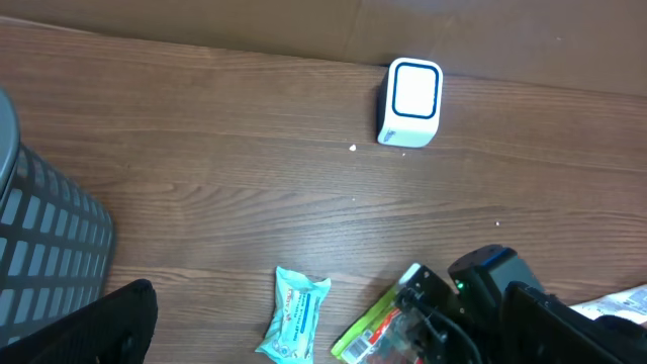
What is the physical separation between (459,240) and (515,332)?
1.602ft

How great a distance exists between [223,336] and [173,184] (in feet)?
0.760

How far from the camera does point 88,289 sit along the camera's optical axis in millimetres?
377

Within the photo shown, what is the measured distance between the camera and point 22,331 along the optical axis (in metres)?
0.266

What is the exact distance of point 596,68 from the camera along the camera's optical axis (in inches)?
23.54

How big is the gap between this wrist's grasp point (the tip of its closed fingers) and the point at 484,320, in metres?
0.278

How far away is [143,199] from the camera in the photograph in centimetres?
48.3

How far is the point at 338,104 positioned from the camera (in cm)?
57.6

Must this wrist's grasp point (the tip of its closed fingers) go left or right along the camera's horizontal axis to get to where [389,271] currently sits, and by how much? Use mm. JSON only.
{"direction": "right", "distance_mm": 100}

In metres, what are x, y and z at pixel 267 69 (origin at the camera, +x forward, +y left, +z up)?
(0.577, 0.101, 0.200)

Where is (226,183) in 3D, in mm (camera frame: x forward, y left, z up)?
(508, 151, -1)

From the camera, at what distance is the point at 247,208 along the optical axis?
501 mm

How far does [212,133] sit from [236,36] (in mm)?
178

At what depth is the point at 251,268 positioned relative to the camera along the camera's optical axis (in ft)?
1.563

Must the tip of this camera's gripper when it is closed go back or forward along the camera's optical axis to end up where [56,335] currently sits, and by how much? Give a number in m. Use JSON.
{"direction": "back", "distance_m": 0.032}

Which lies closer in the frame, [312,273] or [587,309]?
[312,273]

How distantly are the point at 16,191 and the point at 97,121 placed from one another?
315 millimetres

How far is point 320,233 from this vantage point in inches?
19.90

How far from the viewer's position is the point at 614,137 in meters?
0.640

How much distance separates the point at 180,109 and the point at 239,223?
214 mm

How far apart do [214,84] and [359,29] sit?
0.258 metres

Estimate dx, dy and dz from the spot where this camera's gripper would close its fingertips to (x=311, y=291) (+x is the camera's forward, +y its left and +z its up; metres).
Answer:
(0.350, 0.017, -0.114)

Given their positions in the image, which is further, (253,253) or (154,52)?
(154,52)

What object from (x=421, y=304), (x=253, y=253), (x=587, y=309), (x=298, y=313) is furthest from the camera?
(x=587, y=309)

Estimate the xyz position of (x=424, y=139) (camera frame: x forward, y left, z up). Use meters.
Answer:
(0.540, -0.163, 0.072)

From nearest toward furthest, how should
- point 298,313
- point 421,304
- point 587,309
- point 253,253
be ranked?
point 421,304, point 298,313, point 253,253, point 587,309

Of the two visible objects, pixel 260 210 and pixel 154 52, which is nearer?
pixel 260 210
